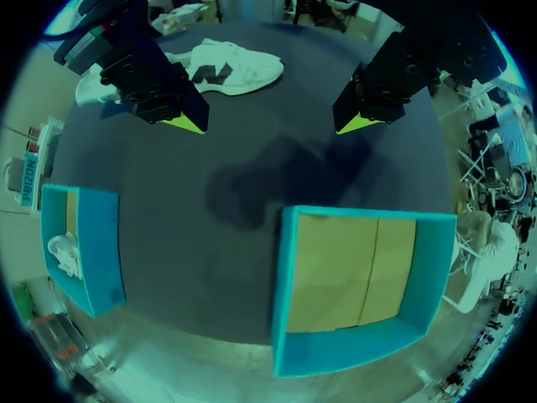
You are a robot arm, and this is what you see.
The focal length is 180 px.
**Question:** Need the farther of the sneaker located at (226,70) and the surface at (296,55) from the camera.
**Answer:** The surface at (296,55)

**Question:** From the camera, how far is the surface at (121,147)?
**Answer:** 34.2 centimetres

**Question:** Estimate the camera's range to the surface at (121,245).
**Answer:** 32.2 centimetres

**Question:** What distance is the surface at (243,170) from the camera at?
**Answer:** 34.6 centimetres

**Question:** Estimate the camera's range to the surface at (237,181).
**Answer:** 34.4 centimetres

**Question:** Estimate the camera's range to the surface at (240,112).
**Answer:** 35.7 centimetres

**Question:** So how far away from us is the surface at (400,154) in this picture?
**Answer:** 36.4 centimetres

